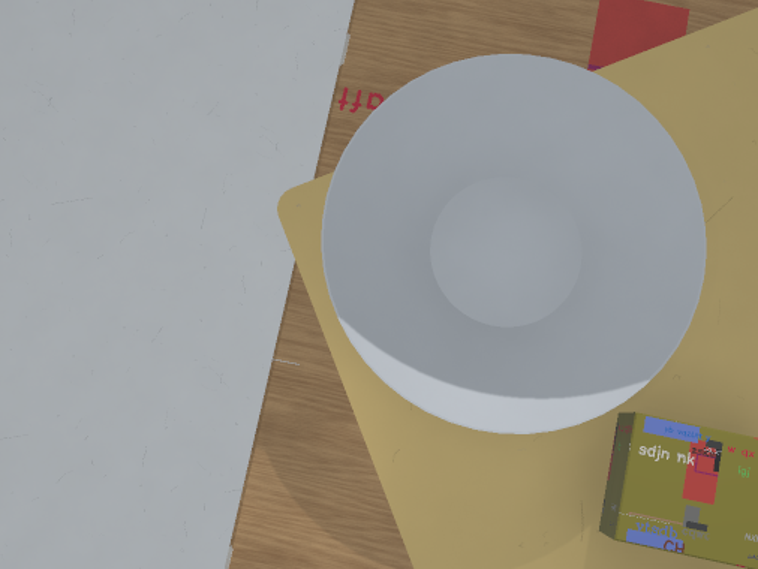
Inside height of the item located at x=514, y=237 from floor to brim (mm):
41 mm
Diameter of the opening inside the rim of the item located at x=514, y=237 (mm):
175 mm
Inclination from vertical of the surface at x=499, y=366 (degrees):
52°
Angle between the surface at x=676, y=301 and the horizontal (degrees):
41°
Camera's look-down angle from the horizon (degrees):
83°
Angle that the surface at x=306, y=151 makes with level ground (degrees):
0°
